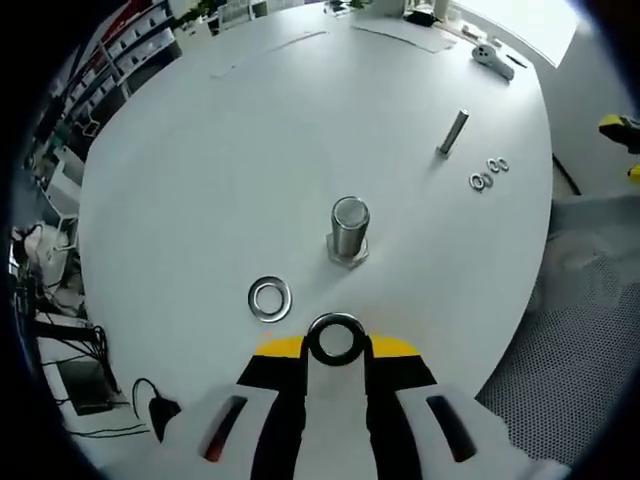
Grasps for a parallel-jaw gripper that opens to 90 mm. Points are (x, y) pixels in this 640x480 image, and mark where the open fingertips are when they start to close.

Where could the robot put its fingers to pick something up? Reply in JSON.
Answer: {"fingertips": [[311, 233], [385, 237]]}

